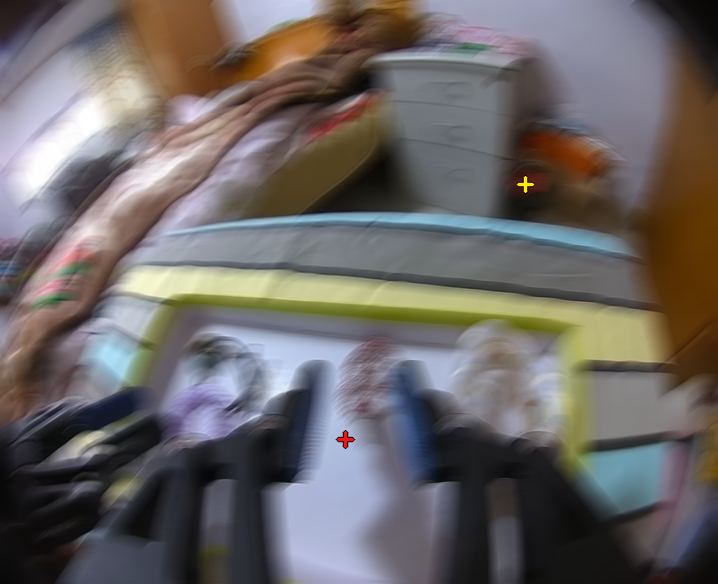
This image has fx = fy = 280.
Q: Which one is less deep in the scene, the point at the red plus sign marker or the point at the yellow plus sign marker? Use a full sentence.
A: Looking at the point at the red plus sign marker and the point at the yellow plus sign marker, what sits nearer the lens is the point at the red plus sign marker.
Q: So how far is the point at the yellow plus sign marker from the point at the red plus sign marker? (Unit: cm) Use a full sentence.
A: The Euclidean distance from the point at the yellow plus sign marker to the point at the red plus sign marker measures 91.9 cm.
